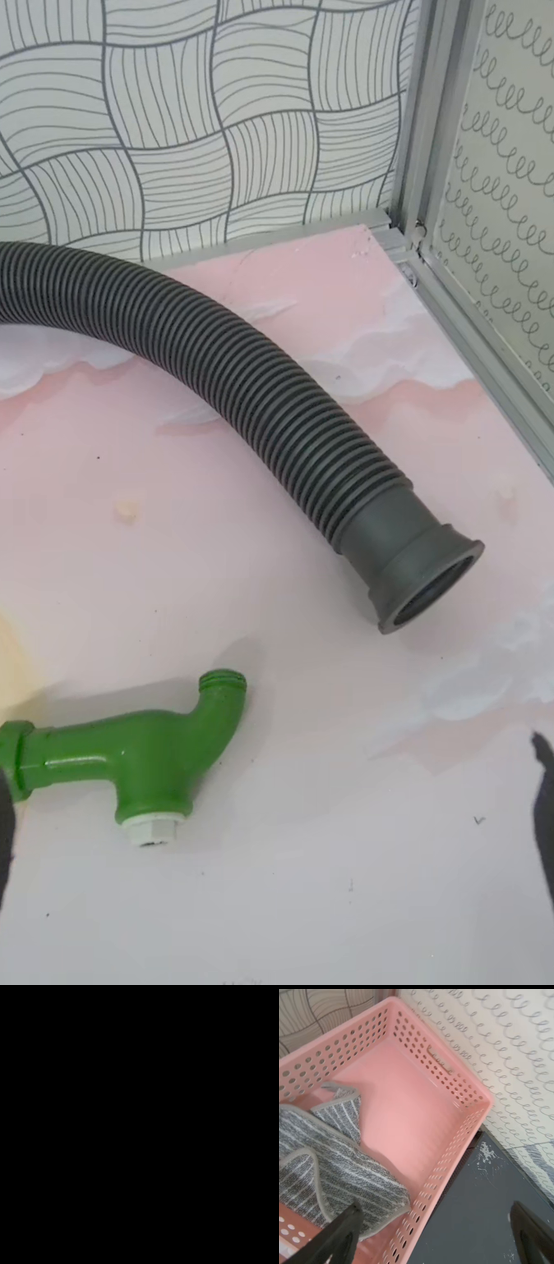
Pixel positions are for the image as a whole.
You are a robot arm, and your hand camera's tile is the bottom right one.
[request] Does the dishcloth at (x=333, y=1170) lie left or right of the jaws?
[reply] left
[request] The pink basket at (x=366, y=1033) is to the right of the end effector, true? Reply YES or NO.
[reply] NO.
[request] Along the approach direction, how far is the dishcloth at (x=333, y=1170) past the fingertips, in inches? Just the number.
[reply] 4.1
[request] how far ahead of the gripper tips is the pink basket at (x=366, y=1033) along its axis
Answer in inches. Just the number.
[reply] 9.4
